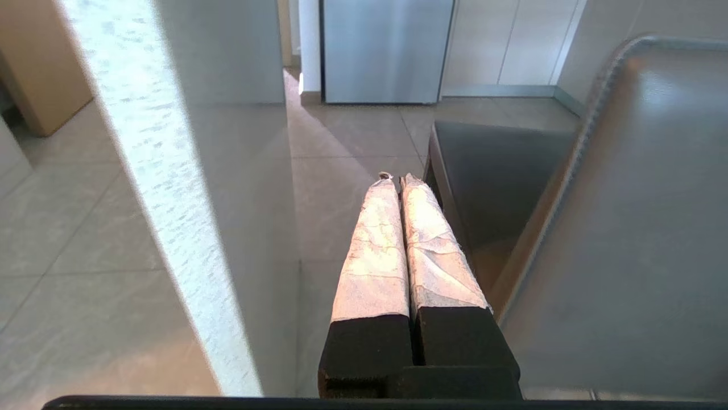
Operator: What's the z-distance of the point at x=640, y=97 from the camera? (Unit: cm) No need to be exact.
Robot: Roughly 15 cm.
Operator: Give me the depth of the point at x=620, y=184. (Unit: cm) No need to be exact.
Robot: Roughly 17 cm.
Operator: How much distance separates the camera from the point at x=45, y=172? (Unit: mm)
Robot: Roughly 1384 mm.
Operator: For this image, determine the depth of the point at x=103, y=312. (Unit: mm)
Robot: Roughly 935 mm.
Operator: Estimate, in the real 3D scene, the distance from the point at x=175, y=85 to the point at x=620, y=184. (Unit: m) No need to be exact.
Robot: Roughly 0.21 m.
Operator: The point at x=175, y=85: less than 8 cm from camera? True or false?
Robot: False.
